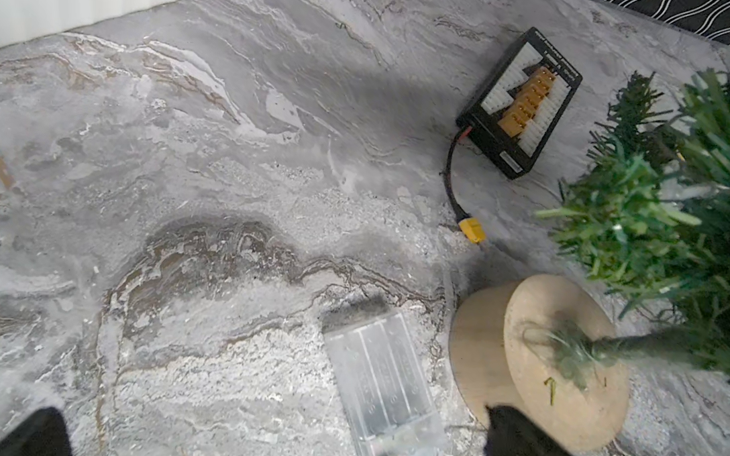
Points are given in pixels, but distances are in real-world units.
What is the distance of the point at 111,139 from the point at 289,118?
12.4 centimetres

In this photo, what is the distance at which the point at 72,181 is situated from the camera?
23.5 centimetres

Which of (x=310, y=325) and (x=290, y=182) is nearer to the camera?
(x=310, y=325)

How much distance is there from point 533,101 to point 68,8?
362mm

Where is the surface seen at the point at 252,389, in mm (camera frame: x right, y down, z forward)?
(-66, 86, 258)

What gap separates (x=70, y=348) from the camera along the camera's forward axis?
0.22m

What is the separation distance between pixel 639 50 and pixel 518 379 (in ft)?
1.51

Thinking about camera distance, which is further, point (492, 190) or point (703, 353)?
point (492, 190)

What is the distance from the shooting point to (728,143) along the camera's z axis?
19.2 cm

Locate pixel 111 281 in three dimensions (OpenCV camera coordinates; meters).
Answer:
(-0.142, 0.028, 0.233)

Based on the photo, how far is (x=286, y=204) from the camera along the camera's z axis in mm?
300

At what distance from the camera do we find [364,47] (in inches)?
14.77

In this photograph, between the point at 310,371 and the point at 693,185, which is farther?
the point at 310,371

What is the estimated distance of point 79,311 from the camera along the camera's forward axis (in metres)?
0.22

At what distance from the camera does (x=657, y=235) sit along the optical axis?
175mm

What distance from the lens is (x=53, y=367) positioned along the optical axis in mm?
210

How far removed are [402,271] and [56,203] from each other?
227 mm
